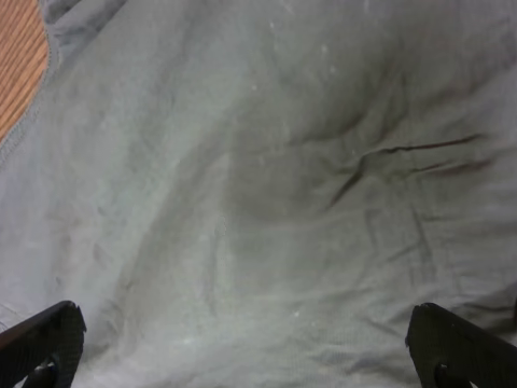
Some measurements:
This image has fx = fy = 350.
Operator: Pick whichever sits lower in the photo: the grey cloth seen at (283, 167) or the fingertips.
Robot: the fingertips
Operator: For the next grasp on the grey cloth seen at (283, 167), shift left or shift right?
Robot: right
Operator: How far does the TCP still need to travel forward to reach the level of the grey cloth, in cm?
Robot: 11.7
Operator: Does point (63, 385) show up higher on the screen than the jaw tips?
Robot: no
